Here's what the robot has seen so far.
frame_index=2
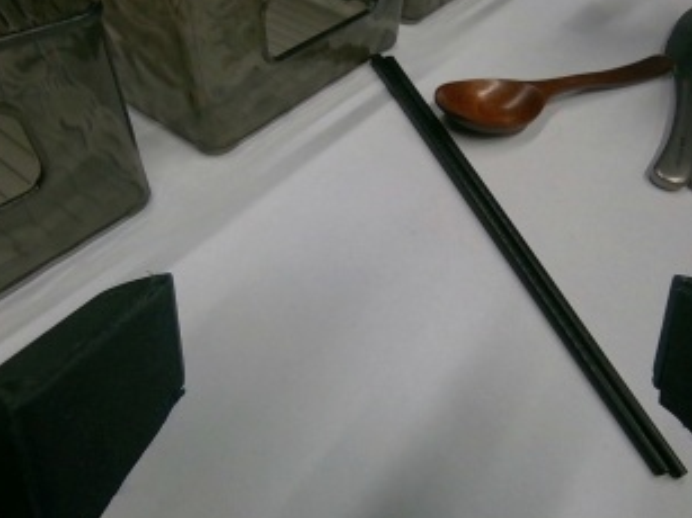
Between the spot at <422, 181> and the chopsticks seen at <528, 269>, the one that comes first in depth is the chopsticks seen at <528, 269>.
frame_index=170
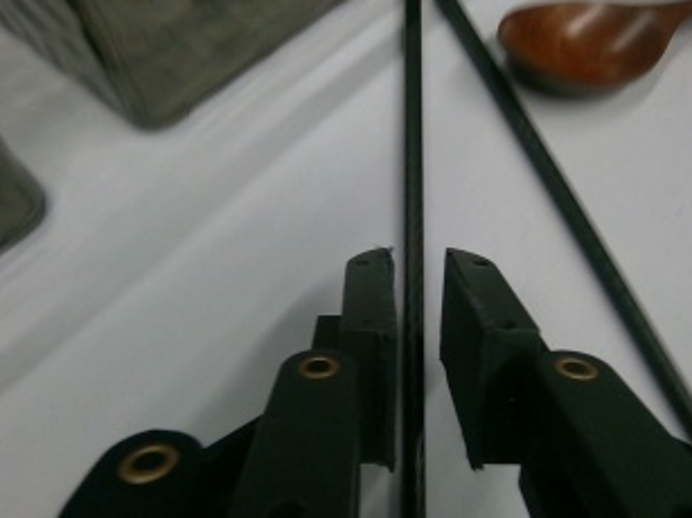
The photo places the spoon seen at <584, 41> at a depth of 15.0 centimeters.
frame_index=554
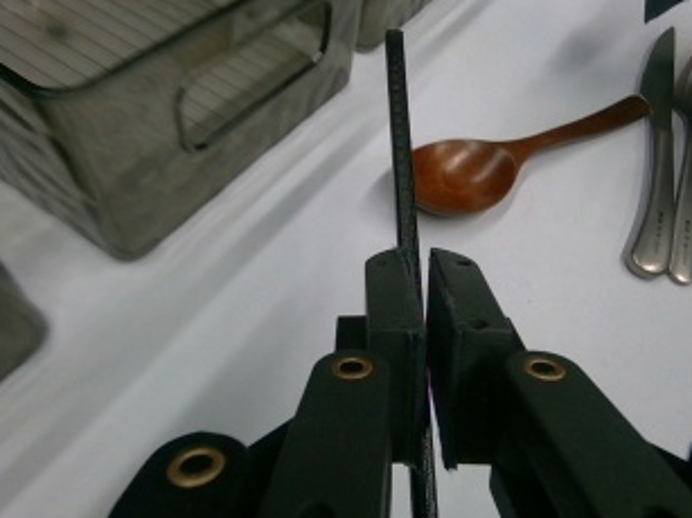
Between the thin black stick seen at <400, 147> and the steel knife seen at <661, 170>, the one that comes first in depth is the thin black stick.
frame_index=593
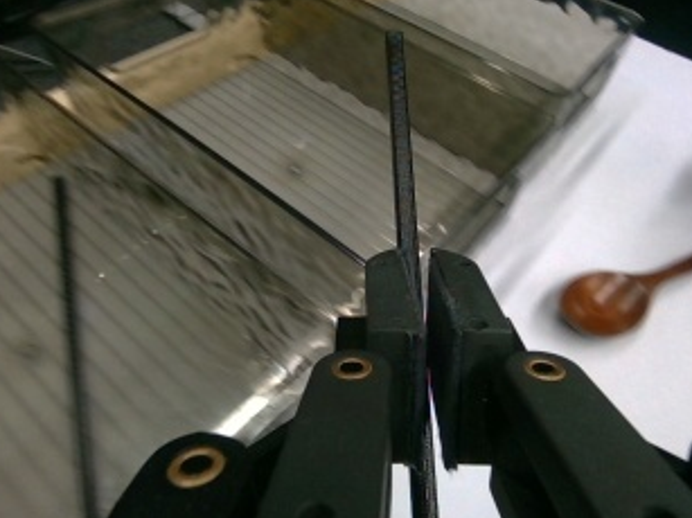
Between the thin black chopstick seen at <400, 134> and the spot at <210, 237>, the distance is 10.8 centimeters.
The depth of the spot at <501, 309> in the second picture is 7.4 centimeters.
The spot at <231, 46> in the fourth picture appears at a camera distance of 39.1 centimeters.
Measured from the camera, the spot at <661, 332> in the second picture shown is 12.2 centimeters away.
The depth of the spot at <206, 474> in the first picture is 14.1 centimeters.
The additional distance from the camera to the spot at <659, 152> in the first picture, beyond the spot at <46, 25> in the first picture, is 10.9 centimeters.
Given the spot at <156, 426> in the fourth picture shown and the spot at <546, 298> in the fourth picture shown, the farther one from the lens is the spot at <546, 298> in the fourth picture shown.
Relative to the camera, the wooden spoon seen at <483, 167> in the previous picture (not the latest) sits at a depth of 21.5 centimeters.
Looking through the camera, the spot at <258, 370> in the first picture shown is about 16.2 centimeters away.
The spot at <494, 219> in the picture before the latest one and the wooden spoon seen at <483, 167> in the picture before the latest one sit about 2.4 centimeters from each other.
